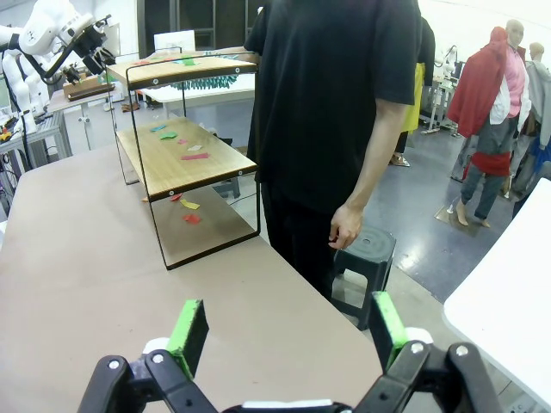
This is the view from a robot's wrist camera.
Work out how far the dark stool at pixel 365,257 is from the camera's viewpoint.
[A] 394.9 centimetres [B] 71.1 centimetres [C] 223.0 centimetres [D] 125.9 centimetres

D

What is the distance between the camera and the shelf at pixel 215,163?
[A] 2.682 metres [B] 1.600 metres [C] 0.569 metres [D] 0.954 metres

C

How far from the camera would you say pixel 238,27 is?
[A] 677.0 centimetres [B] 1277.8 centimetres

A

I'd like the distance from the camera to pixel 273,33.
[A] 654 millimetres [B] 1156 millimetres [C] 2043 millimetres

A

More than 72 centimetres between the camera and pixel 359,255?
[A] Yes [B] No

A

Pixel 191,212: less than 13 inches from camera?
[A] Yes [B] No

B

